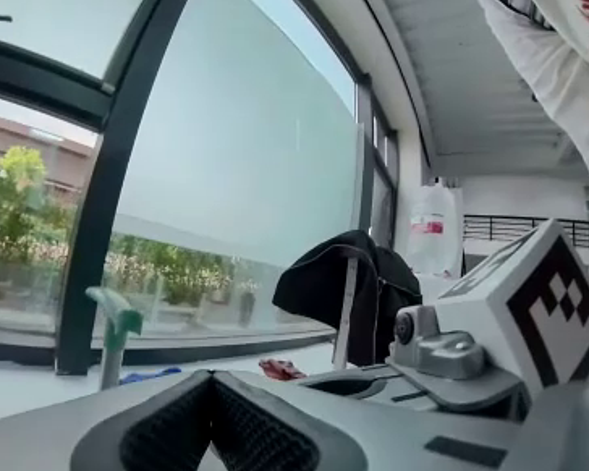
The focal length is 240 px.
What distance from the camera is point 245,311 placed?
3.171 feet

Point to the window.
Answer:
(12,193)

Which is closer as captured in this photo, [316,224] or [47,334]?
[47,334]

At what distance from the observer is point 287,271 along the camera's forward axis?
24.44 inches

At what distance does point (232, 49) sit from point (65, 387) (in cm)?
126.9

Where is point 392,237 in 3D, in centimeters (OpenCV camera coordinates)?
(103.2, 1.1, 266.9)

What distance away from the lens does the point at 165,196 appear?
66.0 cm

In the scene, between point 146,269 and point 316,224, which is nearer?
point 146,269

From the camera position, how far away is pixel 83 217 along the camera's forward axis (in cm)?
38.3

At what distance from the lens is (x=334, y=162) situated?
5.287 ft

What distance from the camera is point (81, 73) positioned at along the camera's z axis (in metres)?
0.38

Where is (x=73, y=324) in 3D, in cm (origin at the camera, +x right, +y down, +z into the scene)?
(-45.7, 19.5, 35.5)

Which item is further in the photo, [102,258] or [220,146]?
[220,146]

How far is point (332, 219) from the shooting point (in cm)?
159.7

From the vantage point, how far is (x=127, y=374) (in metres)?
0.44

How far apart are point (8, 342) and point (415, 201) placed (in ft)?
5.84

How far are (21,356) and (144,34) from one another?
899mm

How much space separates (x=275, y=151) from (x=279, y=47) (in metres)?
0.61
